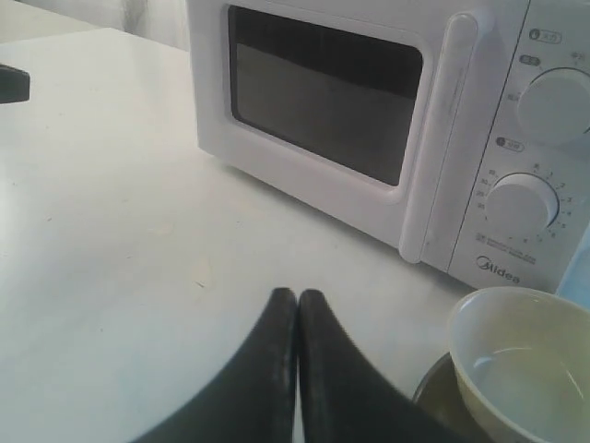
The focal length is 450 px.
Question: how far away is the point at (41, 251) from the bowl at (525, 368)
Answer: 44.0 centimeters

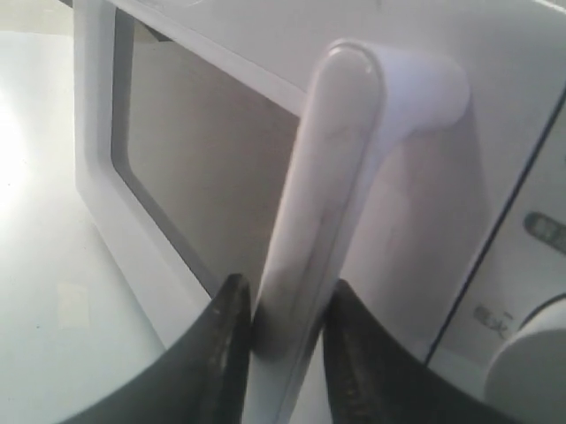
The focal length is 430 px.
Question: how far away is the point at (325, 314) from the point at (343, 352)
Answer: 1.3 centimeters

